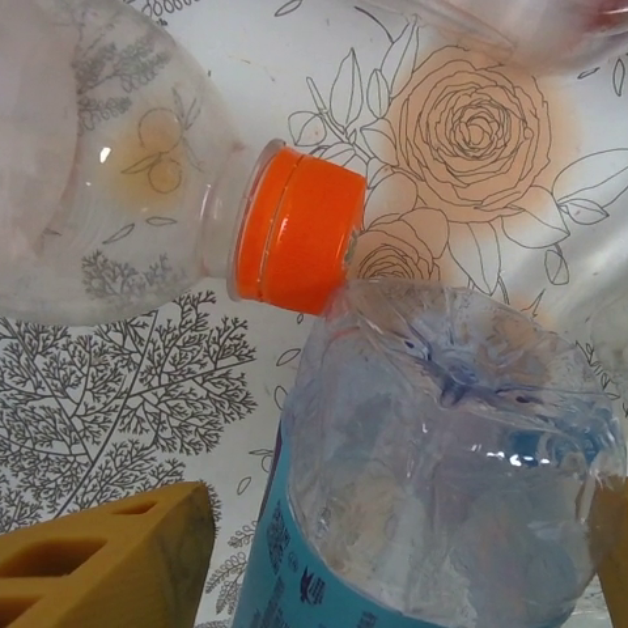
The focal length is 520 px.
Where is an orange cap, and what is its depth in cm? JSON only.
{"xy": [298, 229], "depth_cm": 9.1}
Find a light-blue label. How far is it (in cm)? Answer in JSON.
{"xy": [321, 584], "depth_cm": 7.2}
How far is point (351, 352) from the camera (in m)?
0.08
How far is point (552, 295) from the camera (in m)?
0.14
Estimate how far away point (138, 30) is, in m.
0.12
